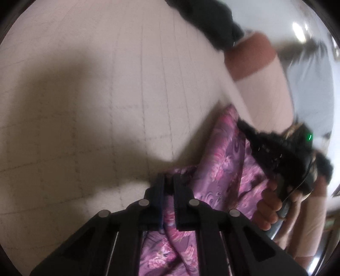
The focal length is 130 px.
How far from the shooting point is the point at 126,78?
0.400 feet

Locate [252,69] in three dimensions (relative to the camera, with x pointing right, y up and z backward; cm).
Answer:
(26.1, 22.6, -29.7)

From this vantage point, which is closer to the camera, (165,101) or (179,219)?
(179,219)

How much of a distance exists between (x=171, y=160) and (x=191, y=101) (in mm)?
96

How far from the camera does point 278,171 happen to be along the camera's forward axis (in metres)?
0.166

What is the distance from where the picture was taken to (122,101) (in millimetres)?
118

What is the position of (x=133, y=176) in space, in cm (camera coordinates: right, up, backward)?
(-3.4, -3.2, -11.8)

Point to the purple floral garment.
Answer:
[220, 170]

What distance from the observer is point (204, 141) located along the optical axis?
19.5 cm

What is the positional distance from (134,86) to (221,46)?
294 mm

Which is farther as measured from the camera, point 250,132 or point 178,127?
point 250,132

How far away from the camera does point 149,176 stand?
0.425ft

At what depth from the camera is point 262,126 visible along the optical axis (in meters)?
0.431

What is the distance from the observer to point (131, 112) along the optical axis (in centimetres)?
12.4

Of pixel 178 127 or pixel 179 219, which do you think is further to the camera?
pixel 178 127

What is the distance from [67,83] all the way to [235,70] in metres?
0.420

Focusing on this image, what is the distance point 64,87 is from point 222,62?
1.293 ft

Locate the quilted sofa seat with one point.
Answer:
(106, 95)

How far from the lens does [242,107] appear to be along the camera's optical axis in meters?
0.358
